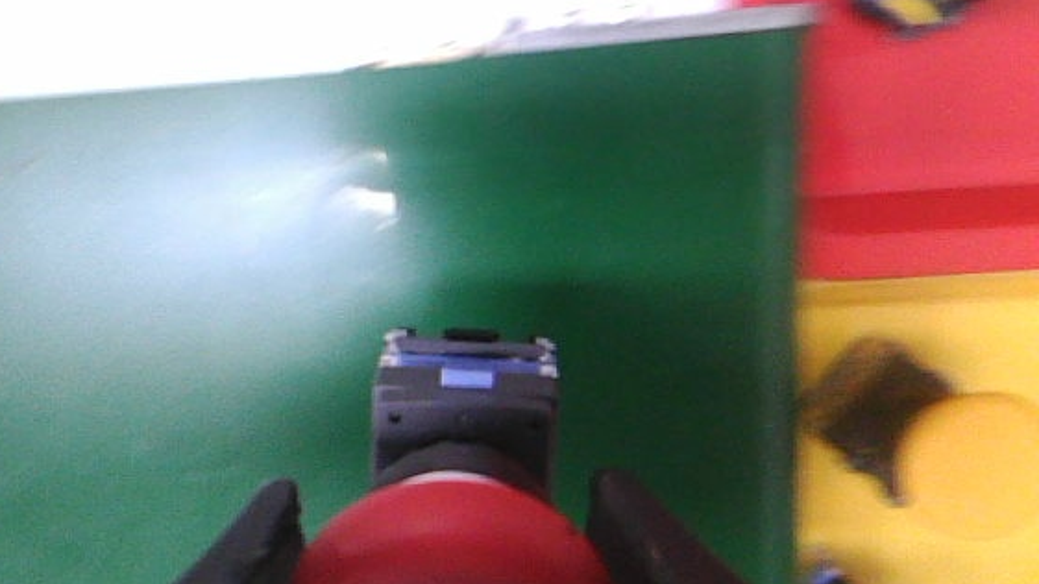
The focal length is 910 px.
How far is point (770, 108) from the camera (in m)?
0.222
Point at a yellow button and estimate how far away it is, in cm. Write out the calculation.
Position in the image: (967, 455)
Opposite edges: (966, 394), (966, 538)
Size in the image = 538 - 394 = 144 px
True size ~ 3.7 cm
Depth = focal length * true size / size in the image = 910 * 3.7 / 144 = 23.4 cm
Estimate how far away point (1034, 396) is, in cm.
30.5
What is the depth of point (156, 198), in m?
0.221
